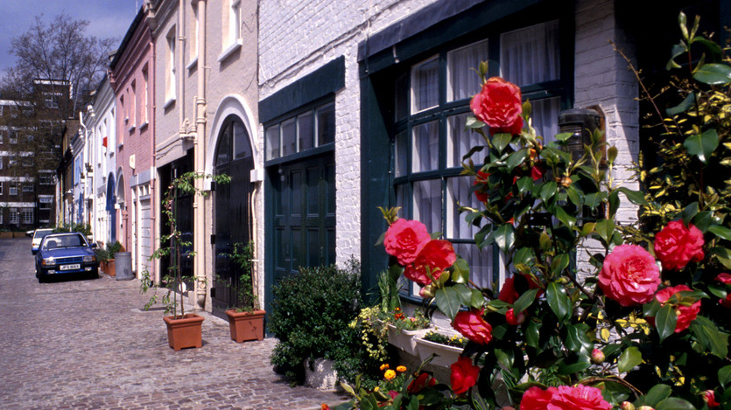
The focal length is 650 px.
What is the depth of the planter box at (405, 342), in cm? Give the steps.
Endpoints: (387, 326), (427, 331)
Real size ≈ 31.8 cm
Apparent size = √((427 - 387)² + (331 - 326)²) = 40 px
Depth = focal length · real size / apparent size = 650 · 31.8 / 40 = 516.8 cm
